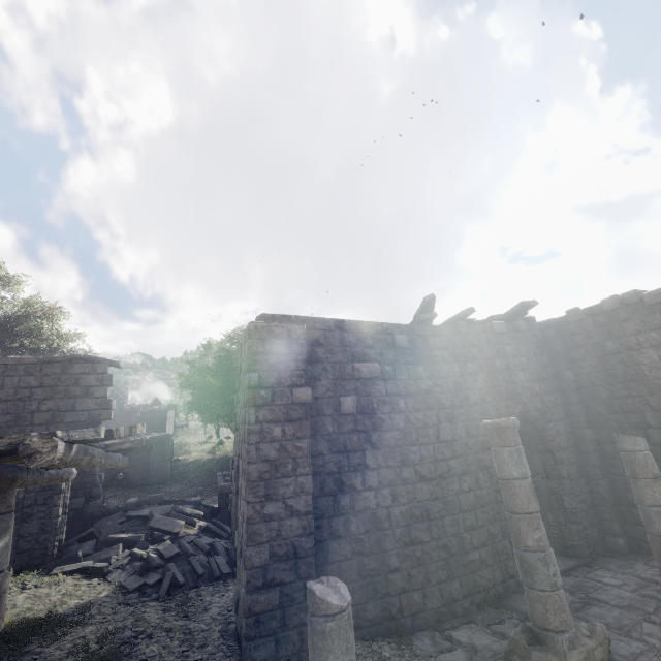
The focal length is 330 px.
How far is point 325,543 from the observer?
22.4 feet

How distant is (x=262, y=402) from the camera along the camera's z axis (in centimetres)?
686

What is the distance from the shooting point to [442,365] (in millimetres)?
9406

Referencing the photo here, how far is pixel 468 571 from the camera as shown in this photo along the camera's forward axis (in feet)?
25.3

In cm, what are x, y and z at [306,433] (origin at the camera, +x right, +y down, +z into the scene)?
(-51, 218, 700)

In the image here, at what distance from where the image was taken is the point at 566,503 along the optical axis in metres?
9.32

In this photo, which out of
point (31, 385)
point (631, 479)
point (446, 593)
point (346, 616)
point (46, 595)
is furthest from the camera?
point (31, 385)

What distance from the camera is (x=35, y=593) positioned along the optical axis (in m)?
8.12

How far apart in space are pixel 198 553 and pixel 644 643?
34.3 feet

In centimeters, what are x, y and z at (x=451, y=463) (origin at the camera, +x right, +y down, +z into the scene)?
(311, 340, 847)

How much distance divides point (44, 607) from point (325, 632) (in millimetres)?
7962

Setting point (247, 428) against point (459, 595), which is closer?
point (247, 428)

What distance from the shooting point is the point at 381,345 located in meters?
8.85

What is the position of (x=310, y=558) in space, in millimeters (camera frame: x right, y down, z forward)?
(-387, 4379, 6355)

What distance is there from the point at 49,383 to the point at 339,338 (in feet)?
34.7

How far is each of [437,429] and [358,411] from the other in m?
2.29

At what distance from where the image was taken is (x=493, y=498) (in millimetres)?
8570

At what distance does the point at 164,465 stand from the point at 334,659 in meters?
24.4

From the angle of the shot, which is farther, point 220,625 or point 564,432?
point 564,432

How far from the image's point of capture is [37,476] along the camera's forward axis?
5160mm

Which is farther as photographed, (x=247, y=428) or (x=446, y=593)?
(x=446, y=593)

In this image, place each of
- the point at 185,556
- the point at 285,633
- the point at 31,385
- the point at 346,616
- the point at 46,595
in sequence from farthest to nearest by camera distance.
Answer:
the point at 31,385
the point at 185,556
the point at 46,595
the point at 285,633
the point at 346,616

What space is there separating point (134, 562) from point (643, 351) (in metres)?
15.3
